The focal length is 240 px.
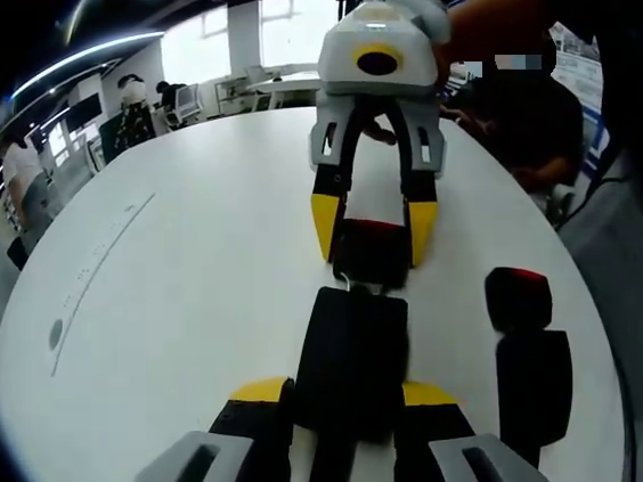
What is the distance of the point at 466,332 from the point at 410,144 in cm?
13.8

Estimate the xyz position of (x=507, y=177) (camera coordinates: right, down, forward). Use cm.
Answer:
(30.2, -11.6, 30.2)

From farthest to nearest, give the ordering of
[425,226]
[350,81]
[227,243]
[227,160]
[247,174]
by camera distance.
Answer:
[227,160], [247,174], [227,243], [425,226], [350,81]

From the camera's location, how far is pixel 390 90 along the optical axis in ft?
0.46

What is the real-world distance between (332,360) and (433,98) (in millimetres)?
184

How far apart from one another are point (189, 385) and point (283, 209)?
0.590 ft

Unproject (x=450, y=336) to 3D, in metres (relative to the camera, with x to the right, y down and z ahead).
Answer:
(0.084, 0.061, 0.132)

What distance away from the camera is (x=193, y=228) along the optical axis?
231mm

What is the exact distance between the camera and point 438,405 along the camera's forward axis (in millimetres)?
68

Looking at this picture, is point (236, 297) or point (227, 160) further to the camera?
point (227, 160)

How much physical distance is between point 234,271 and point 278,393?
0.395 ft

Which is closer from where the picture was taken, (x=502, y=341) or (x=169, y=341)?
(x=502, y=341)

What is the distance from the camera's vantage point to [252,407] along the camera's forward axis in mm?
71

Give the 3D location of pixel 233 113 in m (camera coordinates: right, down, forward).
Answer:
(-1.748, -2.524, 4.036)

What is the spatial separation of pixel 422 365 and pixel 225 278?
0.15 meters

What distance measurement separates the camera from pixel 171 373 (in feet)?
0.40

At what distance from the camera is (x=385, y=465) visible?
0.263 feet

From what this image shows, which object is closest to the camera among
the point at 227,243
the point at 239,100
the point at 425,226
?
the point at 425,226

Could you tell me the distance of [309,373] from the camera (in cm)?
9.7

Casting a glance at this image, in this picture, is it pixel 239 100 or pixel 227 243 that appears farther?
pixel 239 100

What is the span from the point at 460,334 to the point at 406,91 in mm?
170

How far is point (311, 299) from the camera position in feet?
0.53

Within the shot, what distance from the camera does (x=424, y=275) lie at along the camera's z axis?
170 mm
